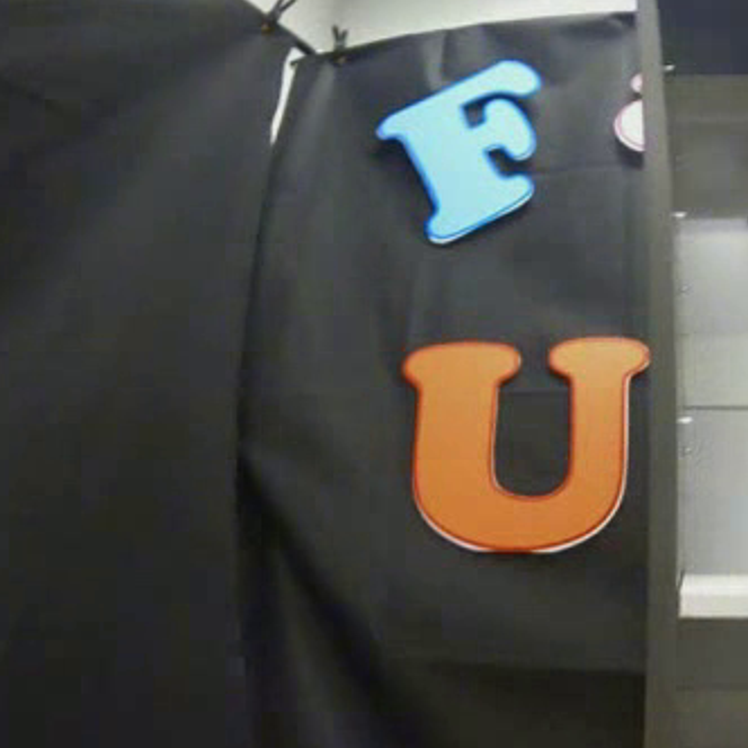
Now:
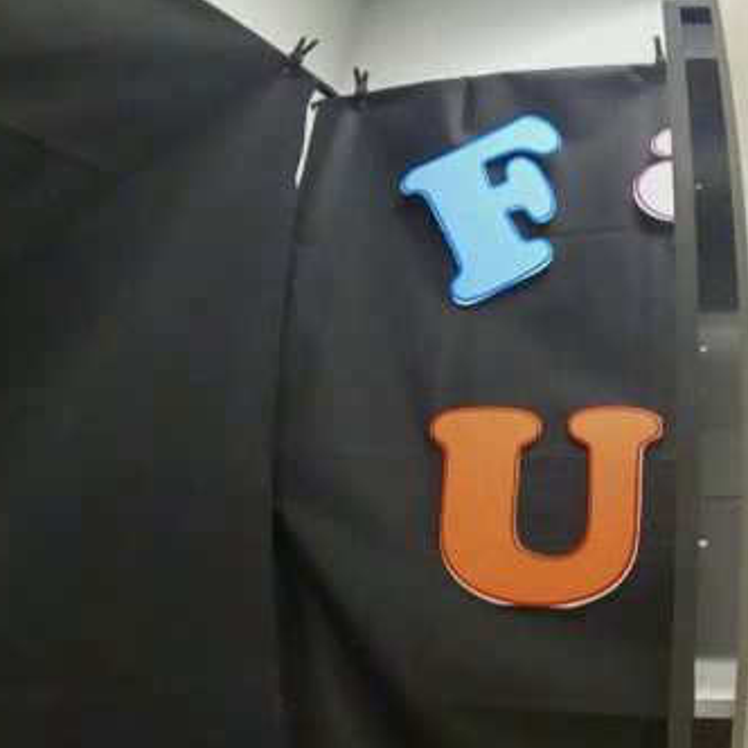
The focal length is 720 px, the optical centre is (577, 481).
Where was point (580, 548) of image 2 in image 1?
[562, 488]
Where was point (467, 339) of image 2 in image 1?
[444, 276]
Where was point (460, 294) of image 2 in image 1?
[437, 232]
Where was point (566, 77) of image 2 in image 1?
[545, 25]
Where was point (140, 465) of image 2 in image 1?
[99, 403]
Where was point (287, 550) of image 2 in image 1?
[253, 500]
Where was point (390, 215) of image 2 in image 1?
[367, 159]
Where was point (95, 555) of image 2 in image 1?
[48, 496]
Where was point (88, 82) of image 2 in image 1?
[66, 29]
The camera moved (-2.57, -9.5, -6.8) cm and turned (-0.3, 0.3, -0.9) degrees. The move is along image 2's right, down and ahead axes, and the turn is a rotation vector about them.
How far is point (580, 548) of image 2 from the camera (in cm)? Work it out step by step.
Match in image 1: (562, 488)
Lens distortion: too large to triangulate
Estimated depth ≈ 91.2 cm
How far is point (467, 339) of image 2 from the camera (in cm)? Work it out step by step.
Match in image 1: (444, 276)
Lens distortion: too large to triangulate
Estimated depth ≈ 100.2 cm
